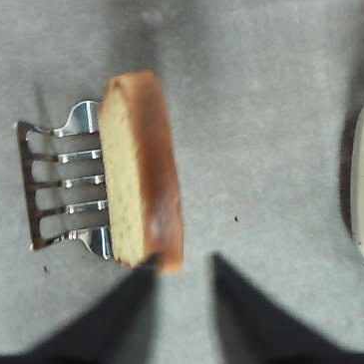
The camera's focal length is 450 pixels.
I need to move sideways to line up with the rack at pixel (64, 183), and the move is 3.6 in to the left.
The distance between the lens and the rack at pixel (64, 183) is 13.4 in.
